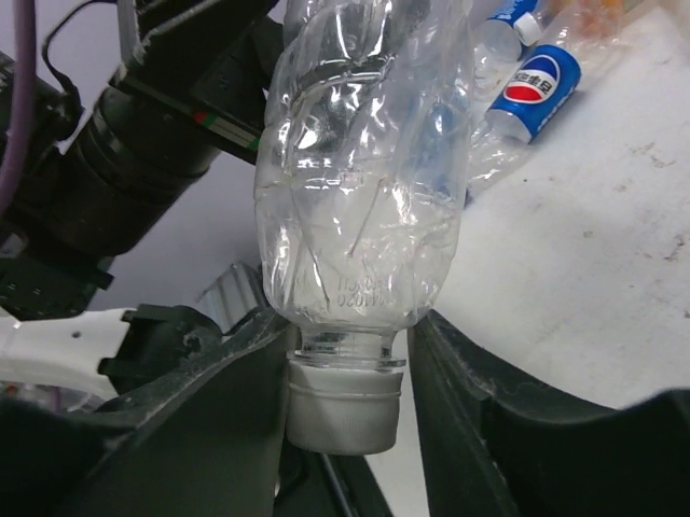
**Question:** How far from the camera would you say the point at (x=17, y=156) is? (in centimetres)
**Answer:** approximately 19.8 centimeters

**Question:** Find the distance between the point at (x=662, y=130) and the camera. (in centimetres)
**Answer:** approximately 35.7 centimeters

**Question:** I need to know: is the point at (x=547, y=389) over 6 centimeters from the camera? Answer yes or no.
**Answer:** yes

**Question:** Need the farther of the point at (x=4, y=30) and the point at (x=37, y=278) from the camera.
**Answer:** the point at (x=4, y=30)

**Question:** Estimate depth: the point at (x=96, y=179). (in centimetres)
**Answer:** approximately 21.9 centimeters

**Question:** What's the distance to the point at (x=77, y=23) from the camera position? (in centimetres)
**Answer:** approximately 51.2 centimeters

